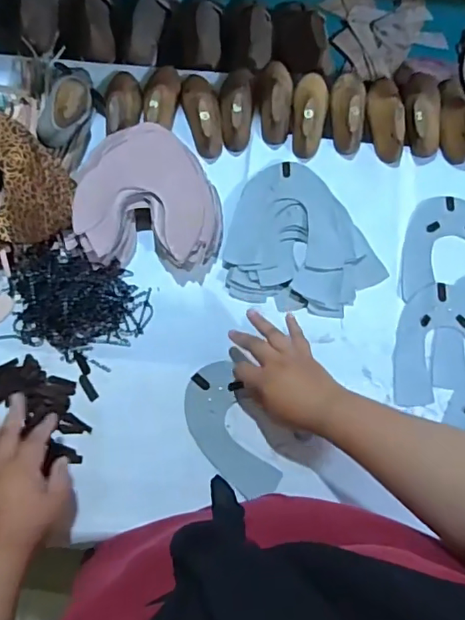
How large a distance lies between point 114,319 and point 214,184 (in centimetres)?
24.1

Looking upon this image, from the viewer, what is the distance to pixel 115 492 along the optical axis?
61.0 cm

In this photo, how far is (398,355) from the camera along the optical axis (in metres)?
0.686

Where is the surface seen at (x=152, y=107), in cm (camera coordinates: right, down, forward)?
(-11.2, -28.6, 74.5)

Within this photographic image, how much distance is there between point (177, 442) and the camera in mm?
635

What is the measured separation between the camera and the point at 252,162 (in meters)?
0.766

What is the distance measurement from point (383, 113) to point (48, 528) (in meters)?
0.693

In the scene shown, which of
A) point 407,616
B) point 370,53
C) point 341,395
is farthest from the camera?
point 370,53

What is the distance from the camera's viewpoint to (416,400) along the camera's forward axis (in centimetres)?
66.6

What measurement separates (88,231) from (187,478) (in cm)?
33.2

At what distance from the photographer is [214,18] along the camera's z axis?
0.900 metres

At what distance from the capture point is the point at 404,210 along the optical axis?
755 mm

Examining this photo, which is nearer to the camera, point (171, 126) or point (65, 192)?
point (65, 192)

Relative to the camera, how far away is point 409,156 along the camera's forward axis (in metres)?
0.781

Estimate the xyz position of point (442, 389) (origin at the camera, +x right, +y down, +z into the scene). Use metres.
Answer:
(0.273, 0.103, 0.671)

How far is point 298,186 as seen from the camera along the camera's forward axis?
2.439 ft

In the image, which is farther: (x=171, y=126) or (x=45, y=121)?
(x=171, y=126)

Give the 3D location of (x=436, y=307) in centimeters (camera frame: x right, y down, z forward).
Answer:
(27.8, -0.3, 70.6)

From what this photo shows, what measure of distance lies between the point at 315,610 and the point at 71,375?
489 mm

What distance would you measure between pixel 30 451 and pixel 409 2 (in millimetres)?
1071

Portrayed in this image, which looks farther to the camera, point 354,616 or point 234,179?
point 234,179

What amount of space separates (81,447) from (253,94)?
554 millimetres

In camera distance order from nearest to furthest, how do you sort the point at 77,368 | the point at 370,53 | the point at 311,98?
the point at 77,368 → the point at 311,98 → the point at 370,53
